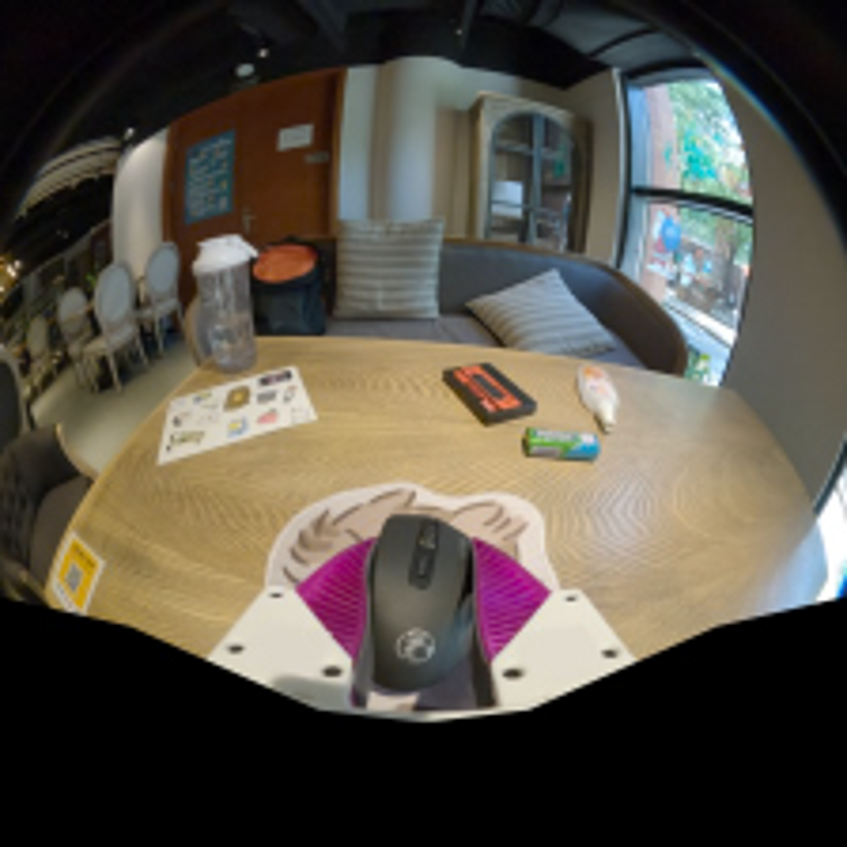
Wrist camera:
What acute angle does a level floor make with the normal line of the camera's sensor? Around 37 degrees
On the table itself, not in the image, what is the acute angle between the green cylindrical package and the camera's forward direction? Around 82 degrees
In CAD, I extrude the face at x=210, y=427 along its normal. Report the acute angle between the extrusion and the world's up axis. Around 0 degrees
